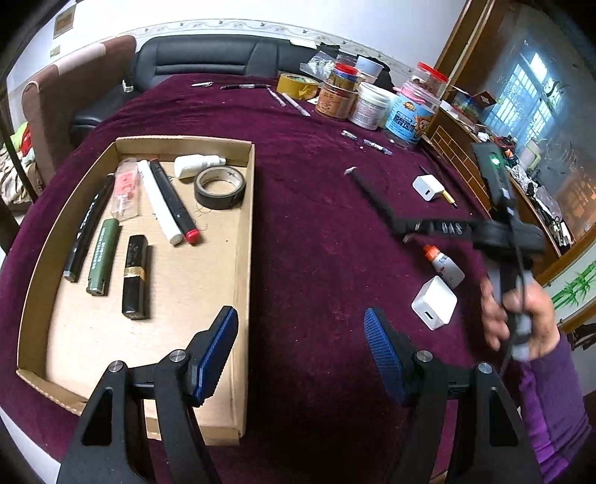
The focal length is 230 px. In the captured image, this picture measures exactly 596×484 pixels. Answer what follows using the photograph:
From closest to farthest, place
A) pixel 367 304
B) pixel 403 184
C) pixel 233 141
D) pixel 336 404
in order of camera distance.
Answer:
pixel 336 404, pixel 367 304, pixel 233 141, pixel 403 184

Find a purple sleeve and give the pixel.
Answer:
(551, 402)

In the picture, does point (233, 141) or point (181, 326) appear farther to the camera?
point (233, 141)

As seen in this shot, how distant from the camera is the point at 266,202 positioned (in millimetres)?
254

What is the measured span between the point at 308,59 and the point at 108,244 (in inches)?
58.46

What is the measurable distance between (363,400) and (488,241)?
0.176 m

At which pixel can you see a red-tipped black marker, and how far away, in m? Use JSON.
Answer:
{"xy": [175, 201], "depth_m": 0.202}

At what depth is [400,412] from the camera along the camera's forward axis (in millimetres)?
158

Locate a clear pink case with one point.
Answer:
[126,192]

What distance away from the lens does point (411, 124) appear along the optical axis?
1.375 feet

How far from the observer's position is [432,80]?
0.333 m

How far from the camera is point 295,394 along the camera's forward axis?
0.152 m

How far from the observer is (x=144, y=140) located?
21.7 centimetres

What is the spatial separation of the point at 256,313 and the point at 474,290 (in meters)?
0.320

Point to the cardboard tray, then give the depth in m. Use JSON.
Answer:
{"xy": [248, 261], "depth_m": 0.164}

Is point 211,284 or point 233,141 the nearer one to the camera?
point 211,284

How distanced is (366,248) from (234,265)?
148mm

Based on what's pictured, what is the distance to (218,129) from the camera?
12.58 inches

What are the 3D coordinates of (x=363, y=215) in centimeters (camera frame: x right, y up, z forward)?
(8.4, 4.7, 28.8)

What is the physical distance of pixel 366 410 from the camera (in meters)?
0.155

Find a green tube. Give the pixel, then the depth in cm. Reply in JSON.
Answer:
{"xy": [103, 257], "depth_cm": 14.9}

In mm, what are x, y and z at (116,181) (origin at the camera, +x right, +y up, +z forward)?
(-215, 82, 196)

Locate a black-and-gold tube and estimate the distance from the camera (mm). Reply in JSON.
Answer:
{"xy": [135, 277], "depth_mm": 147}
